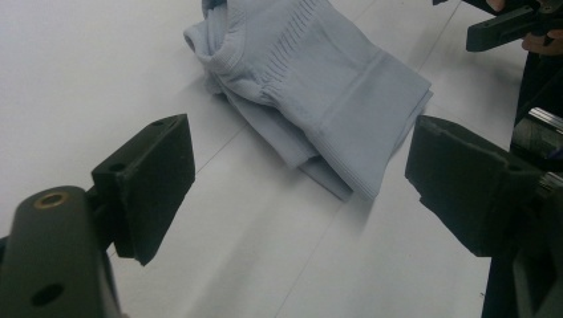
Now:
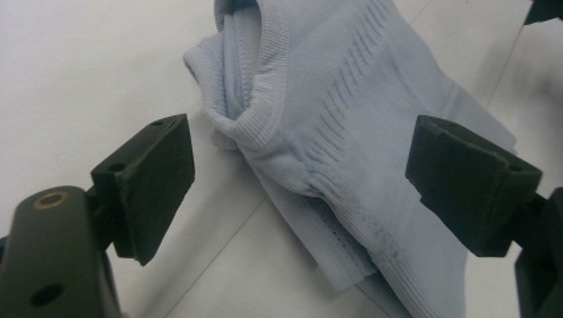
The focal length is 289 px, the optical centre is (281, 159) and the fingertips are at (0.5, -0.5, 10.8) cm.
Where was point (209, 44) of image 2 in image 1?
[199, 24]
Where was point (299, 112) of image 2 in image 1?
[255, 55]
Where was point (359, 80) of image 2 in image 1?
[298, 41]
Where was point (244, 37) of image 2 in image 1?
[220, 18]
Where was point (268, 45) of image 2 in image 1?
[233, 17]
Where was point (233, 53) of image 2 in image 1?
[213, 27]
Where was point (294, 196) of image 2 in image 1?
[259, 113]
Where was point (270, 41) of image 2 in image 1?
[233, 14]
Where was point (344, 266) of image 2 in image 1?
[293, 149]
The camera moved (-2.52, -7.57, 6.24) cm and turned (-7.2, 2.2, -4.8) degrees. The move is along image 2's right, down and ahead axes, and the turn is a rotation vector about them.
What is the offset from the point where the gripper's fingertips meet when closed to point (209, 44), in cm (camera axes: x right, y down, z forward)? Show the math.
Same point in image 1: (199, 24)
Lens distortion: small
Corrected for the turn = (199, 24) rotated by (7.2, -2.2, 4.8) degrees = (195, -33)
Disparity in y = -33 - 44 = -77 px
Pixels from centre = -33 - 159 = -192 px
Depth = (focal length * move down - pixels from centre * move ahead) / disparity = (289 * (-7.57) - (-192) * 6.24) / (-77) = (-2187.73 - (-1198.08)) / (-77) = -989.65 / (-77) = 12.9 cm
Right of the camera = (x - centre x) * depth / focal length = (209 - 281) * 12.9 / 289 = -3.2 cm
Down from the camera = (y - centre y) * depth / focal length = (44 - 159) * 12.9 / 289 = -5.1 cm
From the fingertips = (right, down, depth) - fingertips = (-3.2, -5.1, 12.9) - (0.5, -0.5, 10.8) = (-3.7, -4.6, 2.1) cm
Between the fingers? no
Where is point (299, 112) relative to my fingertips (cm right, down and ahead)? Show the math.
Same point in image 1: (255, 55)
Lens distortion: small
Corrected for the turn = (255, 55) rotated by (7.2, -2.2, 4.8) degrees = (253, 9)
Disparity in y = 9 - 112 = -103 px
Pixels from centre = 9 - 159 = -150 px
Depth = (focal length * move down - pixels from centre * move ahead) / disparity = (289 * (-7.57) - (-150) * 6.24) / (-103) = (-2187.73 - (-936)) / (-103) = -1251.73 / (-103) = 12.2 cm
Right of the camera = (x - centre x) * depth / focal length = (299 - 281) * 12.2 / 289 = 0.8 cm
Down from the camera = (y - centre y) * depth / focal length = (112 - 159) * 12.2 / 289 = -2.0 cm
From the fingertips = (right, down, depth) - fingertips = (0.8, -2.0, 12.2) - (0.5, -0.5, 10.8) = (0.3, -1.5, 1.4) cm
Between the fingers? no
